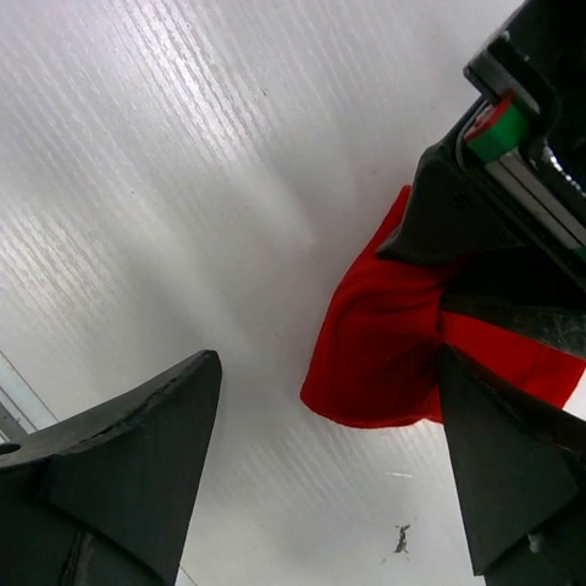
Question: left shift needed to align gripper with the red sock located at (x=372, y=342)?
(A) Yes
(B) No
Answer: (B) No

